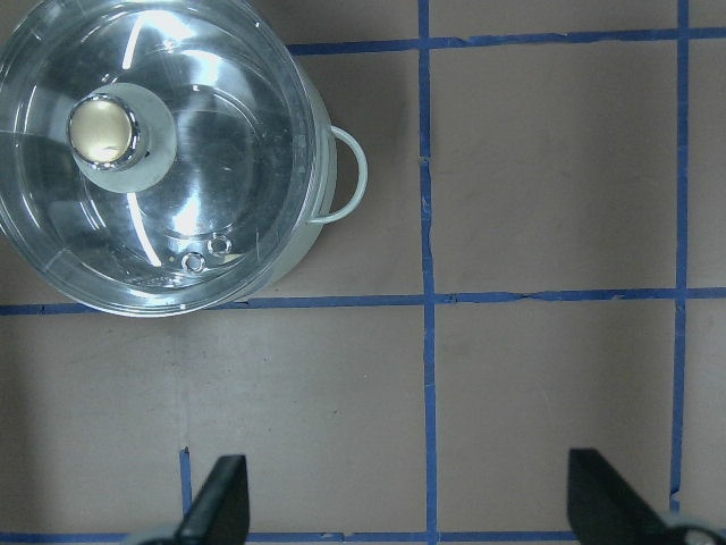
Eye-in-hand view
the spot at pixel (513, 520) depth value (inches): 20
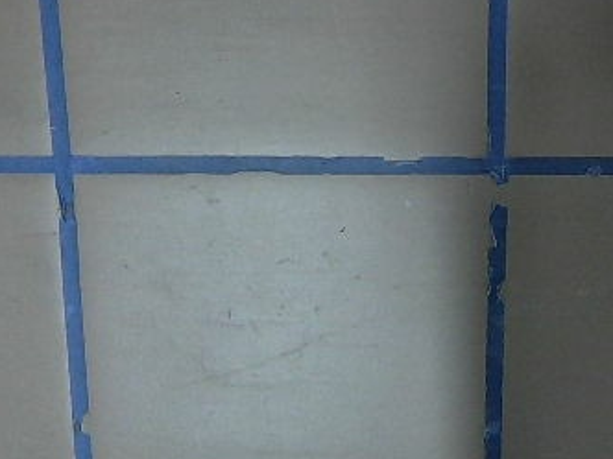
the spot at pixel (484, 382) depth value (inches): 19
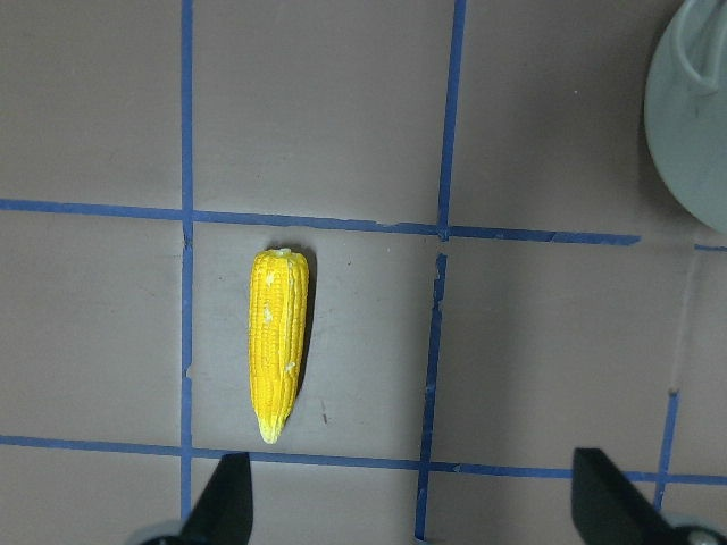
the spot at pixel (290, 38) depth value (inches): 18
